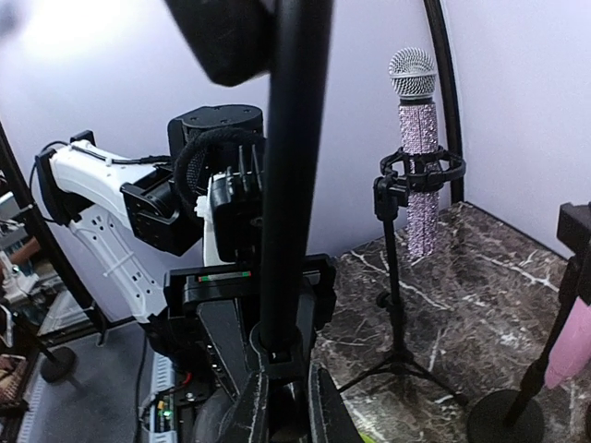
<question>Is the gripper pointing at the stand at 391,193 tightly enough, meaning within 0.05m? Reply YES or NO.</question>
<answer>NO</answer>
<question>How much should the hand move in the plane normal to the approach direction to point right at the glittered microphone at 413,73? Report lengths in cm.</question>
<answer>Shift 12.0cm to the right and 10.2cm up.</answer>
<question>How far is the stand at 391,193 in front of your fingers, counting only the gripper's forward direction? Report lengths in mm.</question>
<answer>Roughly 197mm.</answer>
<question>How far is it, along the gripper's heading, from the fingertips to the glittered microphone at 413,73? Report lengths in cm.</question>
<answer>Approx. 24.0cm.</answer>
